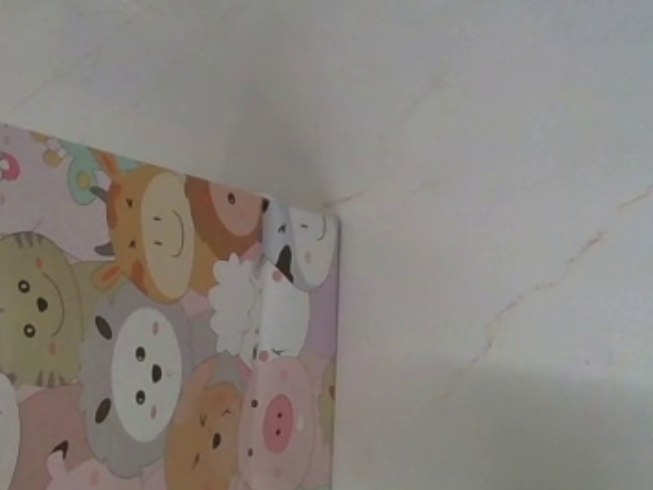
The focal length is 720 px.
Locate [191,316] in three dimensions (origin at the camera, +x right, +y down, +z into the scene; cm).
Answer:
(-5.6, 3.0, 29.4)

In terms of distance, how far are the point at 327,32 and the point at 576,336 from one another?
0.221m

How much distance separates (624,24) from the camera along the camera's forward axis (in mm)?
325

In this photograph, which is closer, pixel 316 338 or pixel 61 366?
pixel 61 366

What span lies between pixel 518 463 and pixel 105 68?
0.417 metres

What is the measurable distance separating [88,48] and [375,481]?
1.342 ft

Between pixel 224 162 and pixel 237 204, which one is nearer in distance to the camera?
pixel 237 204

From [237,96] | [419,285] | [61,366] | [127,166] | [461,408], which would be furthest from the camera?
[237,96]

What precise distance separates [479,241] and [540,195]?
3.3 cm

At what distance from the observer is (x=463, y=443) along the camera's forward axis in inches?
13.12

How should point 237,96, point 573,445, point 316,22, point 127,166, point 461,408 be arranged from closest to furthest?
point 127,166
point 573,445
point 461,408
point 316,22
point 237,96

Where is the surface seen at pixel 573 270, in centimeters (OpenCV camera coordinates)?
(10.4, 1.2, 31.9)

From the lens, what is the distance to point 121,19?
549 mm

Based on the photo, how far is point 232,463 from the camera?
1.024 ft

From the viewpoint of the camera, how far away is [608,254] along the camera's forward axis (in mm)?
312

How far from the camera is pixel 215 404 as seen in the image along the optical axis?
30.5 centimetres

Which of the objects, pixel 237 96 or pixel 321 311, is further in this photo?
pixel 237 96

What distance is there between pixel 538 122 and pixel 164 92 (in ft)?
0.884

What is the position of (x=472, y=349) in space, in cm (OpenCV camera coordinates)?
(6.7, 4.9, 33.9)

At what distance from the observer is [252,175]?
442mm

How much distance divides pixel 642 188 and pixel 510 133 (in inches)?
2.55

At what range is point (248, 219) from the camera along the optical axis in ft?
1.082

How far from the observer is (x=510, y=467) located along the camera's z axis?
318 millimetres
